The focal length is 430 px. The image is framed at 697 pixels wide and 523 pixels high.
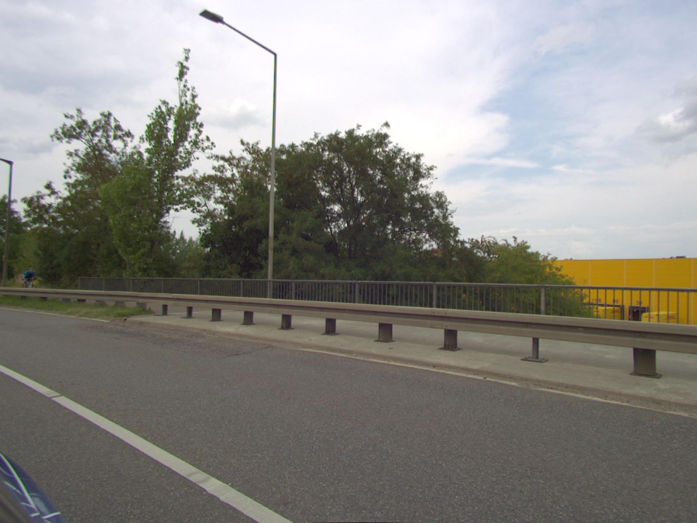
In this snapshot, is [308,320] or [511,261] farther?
[511,261]

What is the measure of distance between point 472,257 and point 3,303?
20.4 meters

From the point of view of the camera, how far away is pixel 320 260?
1534cm

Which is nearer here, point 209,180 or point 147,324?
point 147,324

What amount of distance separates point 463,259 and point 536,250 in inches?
600

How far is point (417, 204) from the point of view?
19.8 metres

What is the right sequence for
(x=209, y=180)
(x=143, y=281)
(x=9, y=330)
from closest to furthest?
1. (x=9, y=330)
2. (x=143, y=281)
3. (x=209, y=180)

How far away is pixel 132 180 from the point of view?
18.8 m

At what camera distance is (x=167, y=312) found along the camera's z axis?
12.7 metres

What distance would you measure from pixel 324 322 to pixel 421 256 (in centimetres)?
996

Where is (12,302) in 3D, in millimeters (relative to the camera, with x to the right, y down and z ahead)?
(-13720, 1612, 18186)

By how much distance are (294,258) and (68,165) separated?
67.9ft

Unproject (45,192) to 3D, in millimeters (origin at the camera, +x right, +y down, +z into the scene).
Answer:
(-15138, -3336, 22236)

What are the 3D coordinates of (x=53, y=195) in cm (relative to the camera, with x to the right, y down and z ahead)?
(-1490, -327, 2245)

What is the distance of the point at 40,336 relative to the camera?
30.5 ft

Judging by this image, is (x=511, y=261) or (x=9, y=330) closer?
(x=9, y=330)

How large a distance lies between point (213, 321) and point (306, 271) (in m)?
4.47

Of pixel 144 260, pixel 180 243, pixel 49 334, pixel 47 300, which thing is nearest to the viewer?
pixel 49 334

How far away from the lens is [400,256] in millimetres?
15537

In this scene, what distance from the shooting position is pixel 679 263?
78.0m

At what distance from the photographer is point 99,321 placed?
38.9 feet

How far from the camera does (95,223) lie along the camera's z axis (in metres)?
27.0

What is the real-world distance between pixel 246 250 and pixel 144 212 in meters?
4.63
